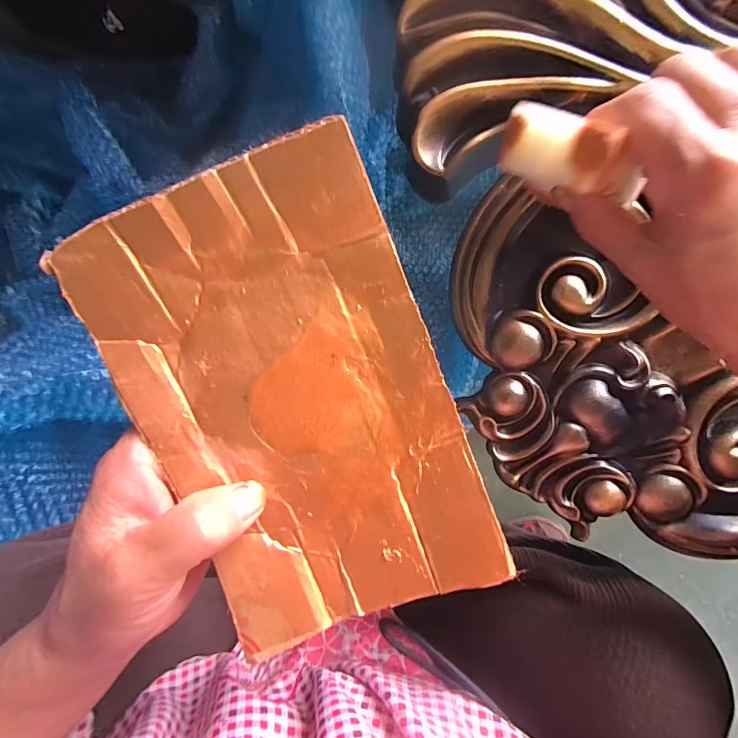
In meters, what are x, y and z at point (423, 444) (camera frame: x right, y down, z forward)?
(0.021, 0.029, 0.149)

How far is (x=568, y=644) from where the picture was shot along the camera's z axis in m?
0.232

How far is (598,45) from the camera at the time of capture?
0.695 ft

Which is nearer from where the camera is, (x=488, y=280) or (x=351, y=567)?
(x=351, y=567)

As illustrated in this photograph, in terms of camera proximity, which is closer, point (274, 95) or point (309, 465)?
point (309, 465)

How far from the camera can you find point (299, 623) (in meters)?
0.155

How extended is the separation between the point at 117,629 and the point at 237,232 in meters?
0.143

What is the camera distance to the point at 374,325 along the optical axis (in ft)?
0.465

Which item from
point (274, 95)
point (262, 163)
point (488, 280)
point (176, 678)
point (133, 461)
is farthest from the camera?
point (274, 95)

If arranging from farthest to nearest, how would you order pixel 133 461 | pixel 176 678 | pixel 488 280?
pixel 176 678 → pixel 488 280 → pixel 133 461

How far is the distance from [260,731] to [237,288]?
225 millimetres

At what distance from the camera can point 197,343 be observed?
0.144 metres

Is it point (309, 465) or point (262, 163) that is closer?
point (262, 163)

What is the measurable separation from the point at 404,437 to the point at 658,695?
20.6cm

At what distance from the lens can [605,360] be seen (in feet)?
0.767

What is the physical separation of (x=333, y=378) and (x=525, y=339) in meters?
0.140

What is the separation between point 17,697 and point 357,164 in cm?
23.4

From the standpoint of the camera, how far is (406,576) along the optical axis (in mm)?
154

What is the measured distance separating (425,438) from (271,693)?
0.215 meters

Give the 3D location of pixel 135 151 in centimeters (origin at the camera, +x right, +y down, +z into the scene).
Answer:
(-28.4, -26.5, 47.4)

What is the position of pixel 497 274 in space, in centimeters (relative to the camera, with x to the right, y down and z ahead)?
(7.9, -5.9, 24.0)

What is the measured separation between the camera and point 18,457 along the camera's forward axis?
360 millimetres

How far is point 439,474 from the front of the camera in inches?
5.87
